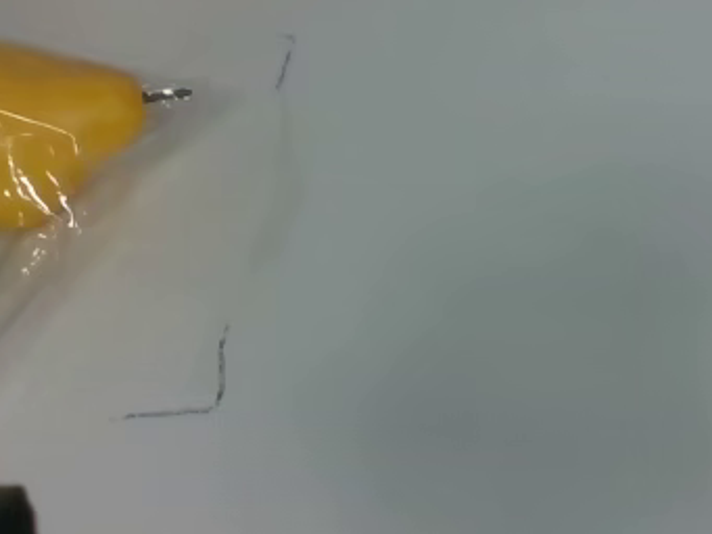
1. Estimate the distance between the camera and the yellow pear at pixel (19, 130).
51.0 cm
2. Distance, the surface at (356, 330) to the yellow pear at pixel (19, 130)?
15.5 cm
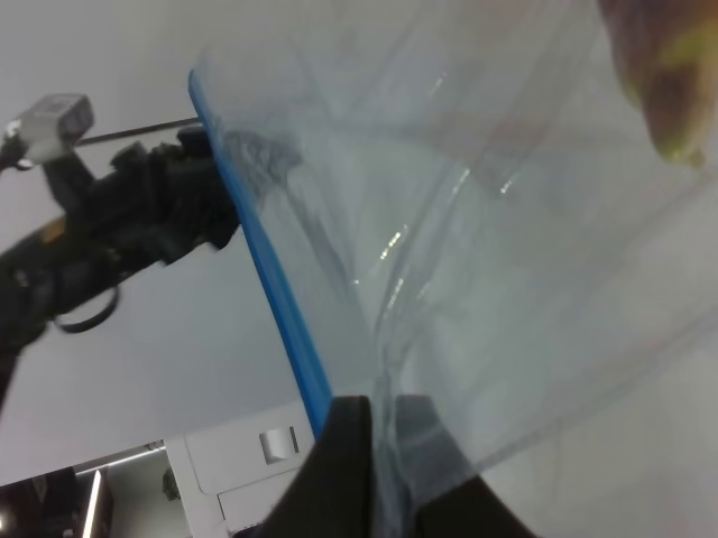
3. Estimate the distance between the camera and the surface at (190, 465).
135.3 cm
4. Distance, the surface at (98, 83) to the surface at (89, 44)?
4.2 cm
